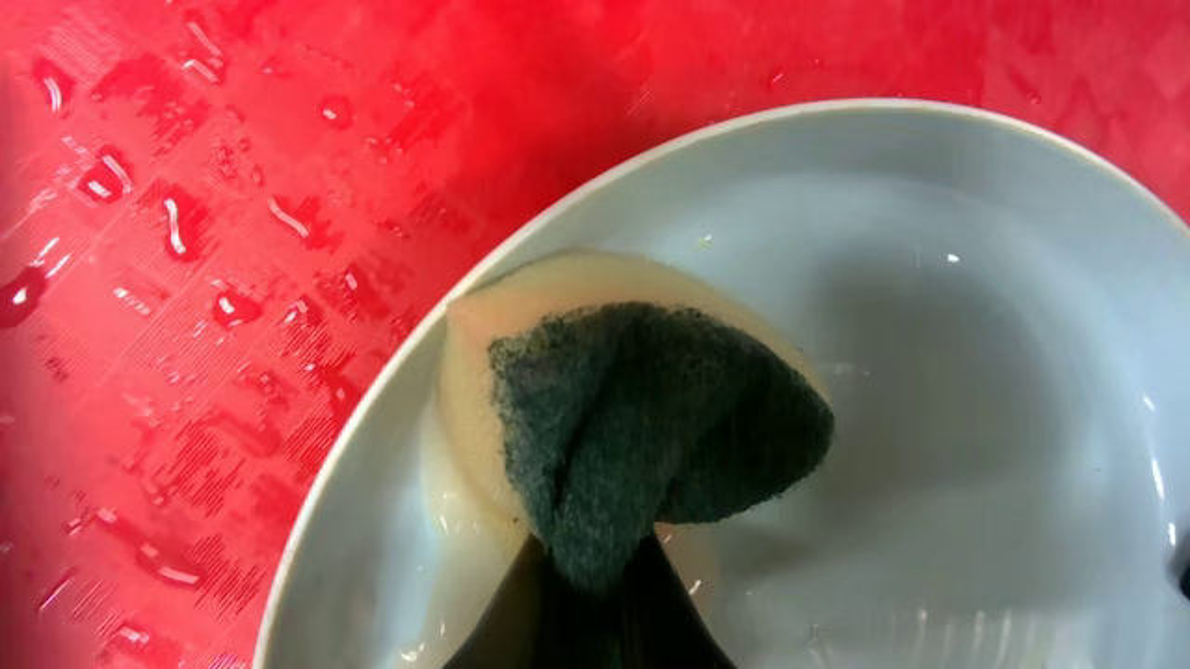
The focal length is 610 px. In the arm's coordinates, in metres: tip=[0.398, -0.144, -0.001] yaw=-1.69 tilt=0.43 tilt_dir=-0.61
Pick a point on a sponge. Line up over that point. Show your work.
Sponge: pixel (571, 415)
Going straight down, the gripper lands at: (589, 548)
Gap right in the image ≈ -0.005 m
Gap up in the image ≈ 0.024 m
Image right, in the arm's axes = (cos(yaw), sin(yaw)) = (cos(-1.69), sin(-1.69)) = (-0.119, -0.993)
Image up, in the arm's axes = (-sin(yaw), cos(yaw)) = (0.993, -0.119)
Move = gap right × image right + gap up × image up = -0.005 × (-0.119, -0.993) + 0.024 × (0.993, -0.119) = (0.024, 0.002) m
New position = tip + move = (0.398, -0.144) + (0.024, 0.002) = (0.422, -0.142) m
Distance to move = √(0.024² + 0.002²) = 0.024 m
Lined up already (within 0.02 m)? 0.024 ≥ 0.02, so no
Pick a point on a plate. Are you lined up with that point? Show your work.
Plate: pixel (960, 259)
Going straight down, the gripper lands at: (589, 548)
Gap right in the image ≈ 0.068 m
Gap up in the image ≈ 0.047 m
Image right, in the arm's axes = (cos(yaw), sin(yaw)) = (cos(-1.69), sin(-1.69)) = (-0.119, -0.993)
Image up, in the arm's axes = (-sin(yaw), cos(yaw)) = (0.993, -0.119)
Move = gap right × image right + gap up × image up = 0.068 × (-0.119, -0.993) + 0.047 × (0.993, -0.119) = (0.039, -0.073) m
New position = tip + move = (0.398, -0.144) + (0.039, -0.073) = (0.437, -0.217) m
Distance to move = √(0.039² + (-0.073)²) = 0.083 m
Lined up (within 0.02 m)? 0.083 ≥ 0.02, so no
